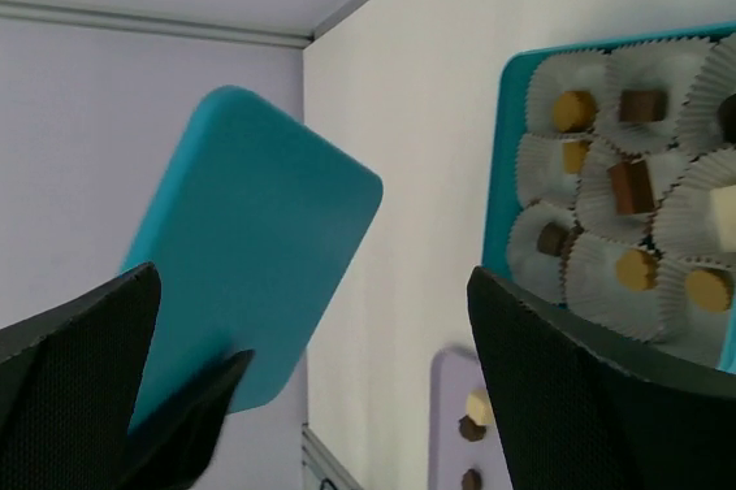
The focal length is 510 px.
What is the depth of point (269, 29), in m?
0.892
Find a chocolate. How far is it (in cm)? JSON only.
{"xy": [641, 105], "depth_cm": 31.9}
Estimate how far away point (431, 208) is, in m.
0.565
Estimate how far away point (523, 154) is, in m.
0.400
